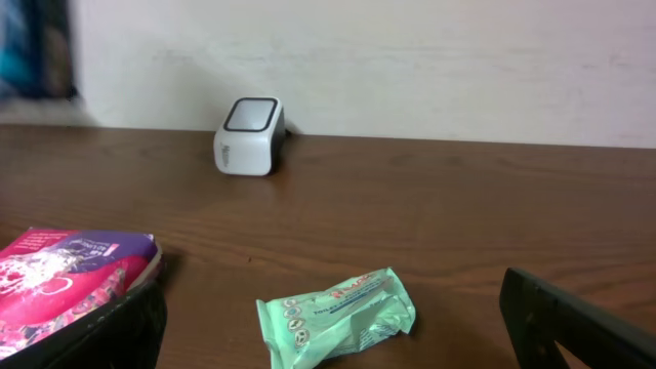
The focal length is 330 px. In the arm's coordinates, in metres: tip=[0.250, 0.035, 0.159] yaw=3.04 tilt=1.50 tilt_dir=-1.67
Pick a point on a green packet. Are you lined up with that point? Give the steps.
Green packet: at (320, 326)
Going straight down, the gripper lands: below the picture
Gap right in the picture ≈ -0.009 m
Gap up in the picture ≈ 0.096 m
Picture right, in the arm's axes = (cos(yaw), sin(yaw)) = (cos(3.04), sin(3.04)) = (-0.995, 0.101)
Picture up, in the arm's axes = (-sin(yaw), cos(yaw)) = (-0.101, -0.995)
Move = gap right × picture right + gap up × picture up = -0.009 × (-0.995, 0.101) + 0.096 × (-0.101, -0.995) = (-0.001, -0.096) m
Target = tip + move = (0.250, 0.035) + (-0.001, -0.096) = (0.249, -0.061) m
Length of the move = √((-0.001)² + (-0.096)²) = 0.096 m
Lined up (within 0.02 m)? 0.096 ≥ 0.02, so no
